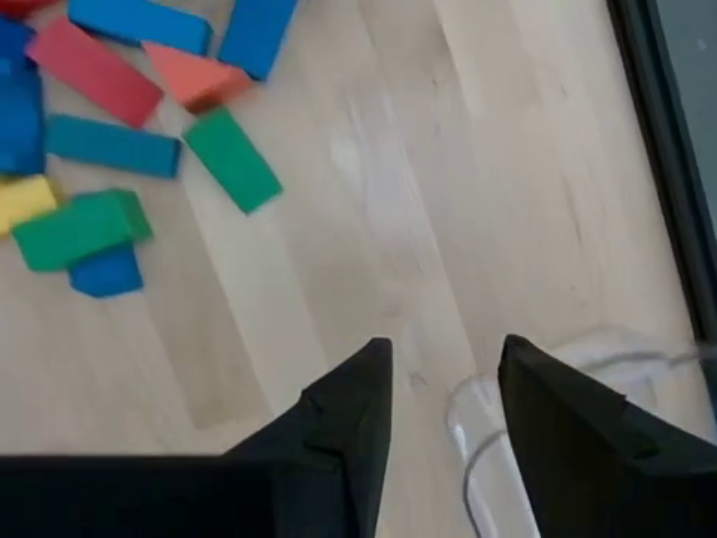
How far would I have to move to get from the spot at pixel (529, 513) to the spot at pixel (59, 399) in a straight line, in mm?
The distance is about 322 millimeters.
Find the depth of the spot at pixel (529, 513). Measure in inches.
Its depth is about 12.9 inches.
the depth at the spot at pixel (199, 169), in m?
I'd estimate 0.313 meters.
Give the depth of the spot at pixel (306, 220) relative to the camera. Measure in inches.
About 12.4 inches.
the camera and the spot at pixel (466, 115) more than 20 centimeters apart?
Yes.
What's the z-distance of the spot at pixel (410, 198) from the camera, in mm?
Roughly 314 millimeters from the viewpoint.
